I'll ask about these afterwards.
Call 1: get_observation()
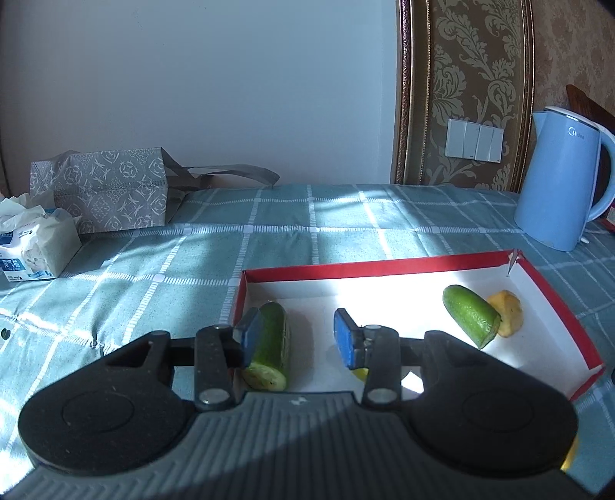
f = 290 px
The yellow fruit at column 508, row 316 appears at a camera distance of 206mm.
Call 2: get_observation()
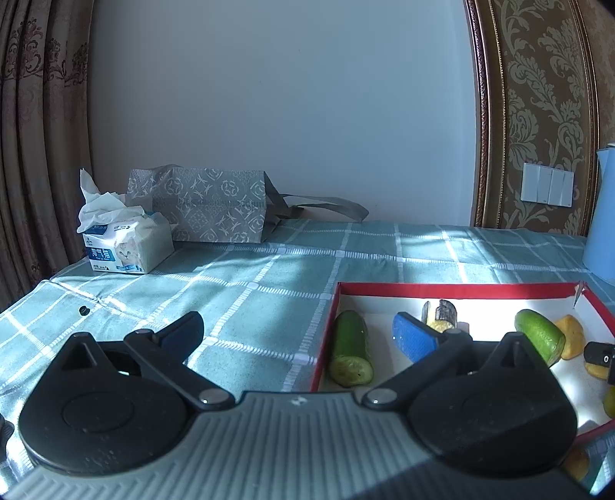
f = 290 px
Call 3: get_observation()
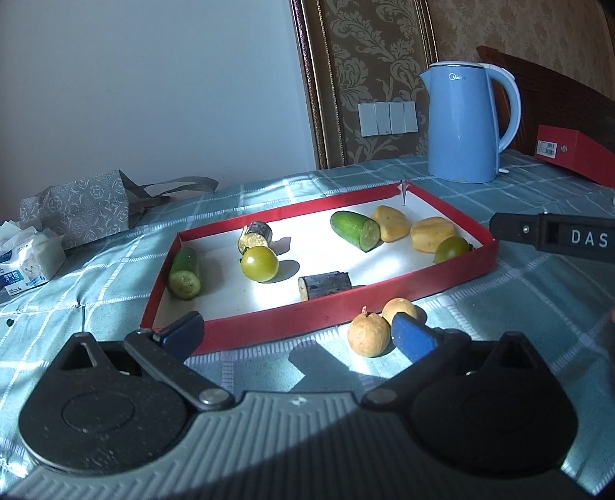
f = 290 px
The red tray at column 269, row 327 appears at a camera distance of 196mm.
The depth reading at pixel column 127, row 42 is 542mm.
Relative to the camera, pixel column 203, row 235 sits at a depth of 351mm.
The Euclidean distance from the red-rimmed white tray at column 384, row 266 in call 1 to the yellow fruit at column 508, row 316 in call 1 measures 135mm.
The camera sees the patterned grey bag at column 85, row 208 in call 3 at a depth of 446mm.
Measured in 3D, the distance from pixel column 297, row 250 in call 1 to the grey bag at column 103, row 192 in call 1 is 317mm.
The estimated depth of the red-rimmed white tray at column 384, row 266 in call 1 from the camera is 272mm.
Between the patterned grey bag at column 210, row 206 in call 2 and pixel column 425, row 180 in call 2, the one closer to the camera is the patterned grey bag at column 210, row 206 in call 2.
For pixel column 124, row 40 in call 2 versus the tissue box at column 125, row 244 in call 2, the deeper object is pixel column 124, row 40 in call 2.
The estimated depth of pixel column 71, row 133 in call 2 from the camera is 759mm.
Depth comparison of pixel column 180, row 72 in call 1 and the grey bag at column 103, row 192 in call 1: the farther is pixel column 180, row 72 in call 1.
